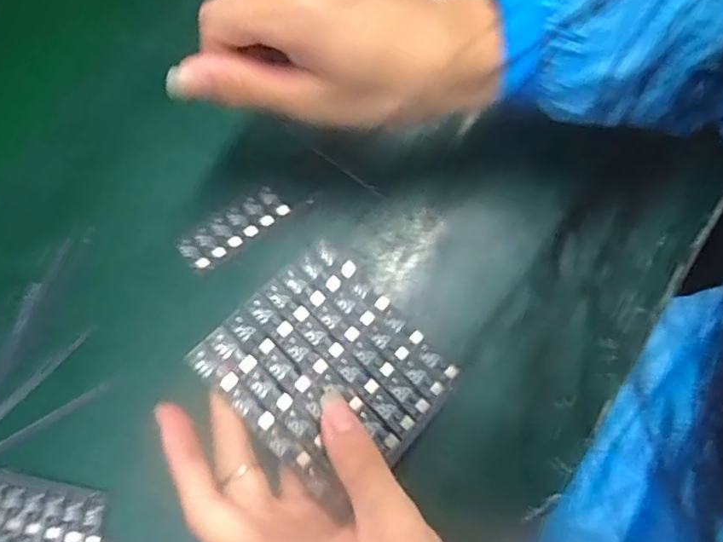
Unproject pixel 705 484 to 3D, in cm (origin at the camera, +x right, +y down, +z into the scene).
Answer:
(25.7, 16.0, 45.6)

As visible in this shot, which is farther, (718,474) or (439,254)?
(718,474)

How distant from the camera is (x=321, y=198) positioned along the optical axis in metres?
0.379

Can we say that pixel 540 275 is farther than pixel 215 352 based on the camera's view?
Yes

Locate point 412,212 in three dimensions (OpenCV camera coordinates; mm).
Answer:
(32, -37, 376)

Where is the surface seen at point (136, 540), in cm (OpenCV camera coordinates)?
(-13.0, 15.7, 33.6)

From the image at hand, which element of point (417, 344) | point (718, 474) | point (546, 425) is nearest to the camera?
point (417, 344)

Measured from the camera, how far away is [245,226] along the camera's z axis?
37.2cm

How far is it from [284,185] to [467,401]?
17.6cm

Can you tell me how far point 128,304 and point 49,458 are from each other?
3.96 inches

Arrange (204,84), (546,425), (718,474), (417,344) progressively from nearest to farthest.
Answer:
(204,84) < (417,344) < (546,425) < (718,474)

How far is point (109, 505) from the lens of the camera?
338mm

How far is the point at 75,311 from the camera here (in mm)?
358

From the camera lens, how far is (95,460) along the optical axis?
343 millimetres

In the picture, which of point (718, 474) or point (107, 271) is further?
point (718, 474)

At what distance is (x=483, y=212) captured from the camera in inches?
14.81

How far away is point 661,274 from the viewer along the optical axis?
370mm

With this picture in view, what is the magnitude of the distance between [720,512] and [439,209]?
311 millimetres

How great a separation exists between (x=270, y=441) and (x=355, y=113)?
0.517ft

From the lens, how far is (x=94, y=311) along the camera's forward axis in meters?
0.359

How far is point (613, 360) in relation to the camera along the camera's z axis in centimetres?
36.3

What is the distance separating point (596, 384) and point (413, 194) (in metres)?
0.160

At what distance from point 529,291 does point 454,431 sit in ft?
0.315
